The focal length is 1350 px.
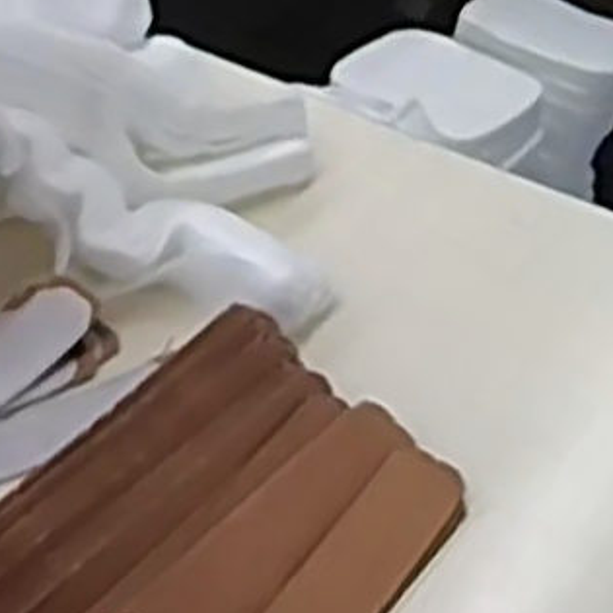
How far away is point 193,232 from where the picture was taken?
0.634 metres

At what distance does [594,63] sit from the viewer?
3.869 ft

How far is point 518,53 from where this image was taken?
116.8 cm

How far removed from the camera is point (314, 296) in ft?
2.058

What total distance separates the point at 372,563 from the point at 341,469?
0.142 feet

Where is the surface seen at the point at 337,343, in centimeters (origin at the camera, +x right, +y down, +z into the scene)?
(1.4, 1.8, 62.9)

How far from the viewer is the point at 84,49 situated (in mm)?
644

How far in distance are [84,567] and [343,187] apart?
0.301 metres

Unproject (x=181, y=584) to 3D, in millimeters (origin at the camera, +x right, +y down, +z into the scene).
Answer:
(-47, 105, 499)

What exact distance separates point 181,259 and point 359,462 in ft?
0.472

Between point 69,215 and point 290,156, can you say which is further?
point 290,156

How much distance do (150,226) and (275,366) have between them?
0.108 metres

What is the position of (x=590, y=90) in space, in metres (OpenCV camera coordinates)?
(0.242, -0.183, 1.179)

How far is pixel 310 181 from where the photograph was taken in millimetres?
725

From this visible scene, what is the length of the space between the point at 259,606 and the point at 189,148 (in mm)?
267

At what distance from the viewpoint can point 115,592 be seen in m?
0.489

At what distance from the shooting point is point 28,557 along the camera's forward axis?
1.594 ft

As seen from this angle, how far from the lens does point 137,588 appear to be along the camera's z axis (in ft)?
1.617

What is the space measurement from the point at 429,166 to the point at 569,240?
8.6 cm
